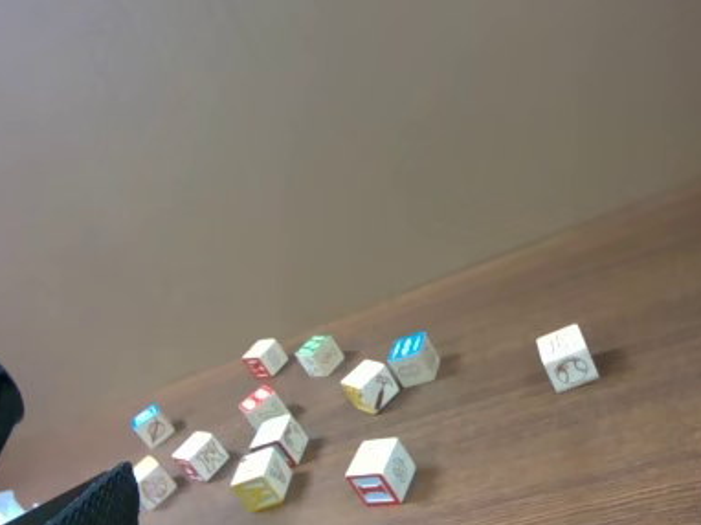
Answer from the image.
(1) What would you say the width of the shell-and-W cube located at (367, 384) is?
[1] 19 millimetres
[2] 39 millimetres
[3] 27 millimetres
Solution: 2
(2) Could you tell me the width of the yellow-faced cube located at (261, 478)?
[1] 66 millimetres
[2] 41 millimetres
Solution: 2
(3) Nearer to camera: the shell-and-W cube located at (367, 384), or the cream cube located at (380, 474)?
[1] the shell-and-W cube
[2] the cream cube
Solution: 2
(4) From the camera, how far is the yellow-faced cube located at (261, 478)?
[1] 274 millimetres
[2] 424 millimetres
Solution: 2
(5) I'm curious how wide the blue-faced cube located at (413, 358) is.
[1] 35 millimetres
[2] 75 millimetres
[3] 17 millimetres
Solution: 1
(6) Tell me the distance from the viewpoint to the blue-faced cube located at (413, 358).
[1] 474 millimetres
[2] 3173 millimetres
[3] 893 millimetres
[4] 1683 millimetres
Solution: 1
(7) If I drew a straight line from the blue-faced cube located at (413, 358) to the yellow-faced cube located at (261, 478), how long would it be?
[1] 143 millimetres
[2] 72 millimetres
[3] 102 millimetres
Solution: 1
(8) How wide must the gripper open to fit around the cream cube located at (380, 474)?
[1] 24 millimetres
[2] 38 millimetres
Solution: 2
